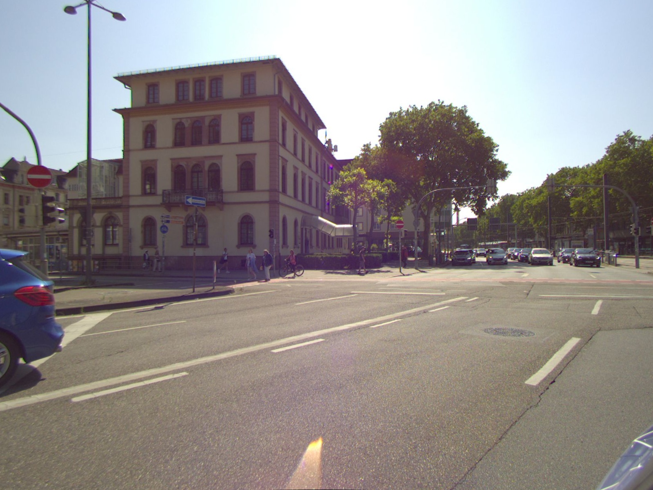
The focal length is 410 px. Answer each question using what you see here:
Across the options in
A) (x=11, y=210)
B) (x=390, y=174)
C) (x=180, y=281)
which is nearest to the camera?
(x=180, y=281)

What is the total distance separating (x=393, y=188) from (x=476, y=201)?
18269 mm

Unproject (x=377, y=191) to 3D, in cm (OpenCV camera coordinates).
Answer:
(432, -438, 3456)

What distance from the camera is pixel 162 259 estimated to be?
3314 centimetres

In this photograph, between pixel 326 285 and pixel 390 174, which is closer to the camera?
pixel 326 285

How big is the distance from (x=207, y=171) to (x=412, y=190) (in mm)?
28480

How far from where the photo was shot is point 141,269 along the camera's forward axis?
33569 millimetres

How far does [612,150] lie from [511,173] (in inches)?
1197

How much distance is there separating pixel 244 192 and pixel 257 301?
819 inches

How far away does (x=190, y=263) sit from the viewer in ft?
106

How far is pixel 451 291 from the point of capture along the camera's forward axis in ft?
45.9

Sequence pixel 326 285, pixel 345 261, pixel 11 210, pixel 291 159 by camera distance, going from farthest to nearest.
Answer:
pixel 11 210, pixel 291 159, pixel 345 261, pixel 326 285

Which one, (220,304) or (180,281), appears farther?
(180,281)

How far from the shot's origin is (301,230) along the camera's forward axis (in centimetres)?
4036

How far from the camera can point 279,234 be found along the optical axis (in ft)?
104

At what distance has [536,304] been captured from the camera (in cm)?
1038

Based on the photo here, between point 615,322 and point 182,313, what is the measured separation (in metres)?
9.37

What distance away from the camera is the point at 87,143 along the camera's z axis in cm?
1772

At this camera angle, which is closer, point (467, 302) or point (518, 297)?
point (467, 302)

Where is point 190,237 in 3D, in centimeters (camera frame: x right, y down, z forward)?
(-1124, -59, 3327)

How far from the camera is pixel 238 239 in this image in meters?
31.9

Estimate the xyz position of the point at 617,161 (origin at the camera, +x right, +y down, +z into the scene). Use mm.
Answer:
(48223, -13281, 67764)

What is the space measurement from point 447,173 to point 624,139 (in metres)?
42.0
